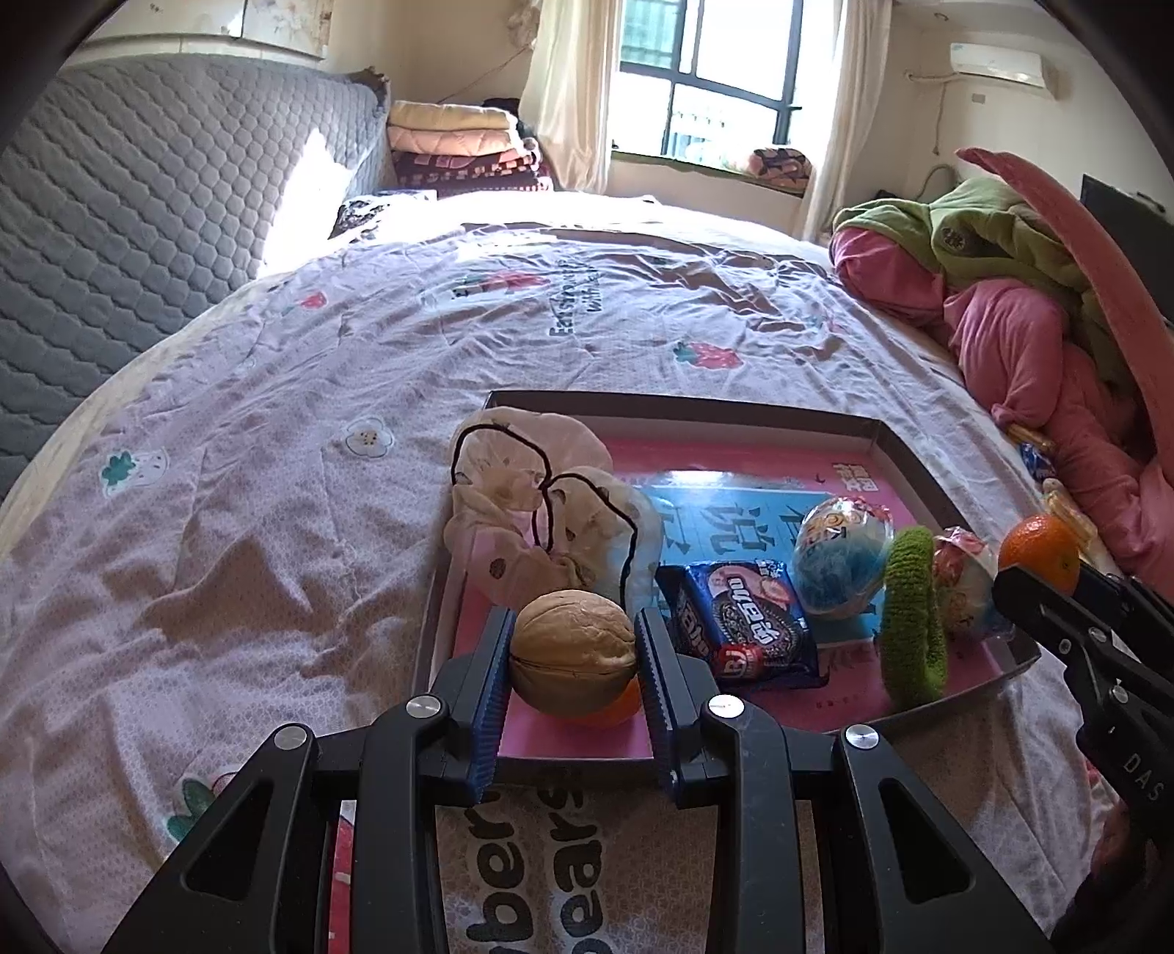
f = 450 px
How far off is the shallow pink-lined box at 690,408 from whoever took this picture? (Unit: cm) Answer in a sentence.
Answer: The camera sees the shallow pink-lined box at 690,408 at a depth of 29.8 cm.
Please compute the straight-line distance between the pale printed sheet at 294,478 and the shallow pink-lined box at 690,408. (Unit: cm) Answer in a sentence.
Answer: The straight-line distance between the pale printed sheet at 294,478 and the shallow pink-lined box at 690,408 is 25.9 cm.
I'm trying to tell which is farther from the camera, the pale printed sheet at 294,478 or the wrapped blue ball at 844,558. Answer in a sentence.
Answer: Between the pale printed sheet at 294,478 and the wrapped blue ball at 844,558, the object deeper in the scene is the pale printed sheet.
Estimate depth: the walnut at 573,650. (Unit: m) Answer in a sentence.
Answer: From the lens, the walnut at 573,650 is about 0.099 m away.
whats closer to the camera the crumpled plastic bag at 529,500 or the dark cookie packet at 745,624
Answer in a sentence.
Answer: From the camera's viewpoint, the closer of the crumpled plastic bag at 529,500 and the dark cookie packet at 745,624 is the dark cookie packet.
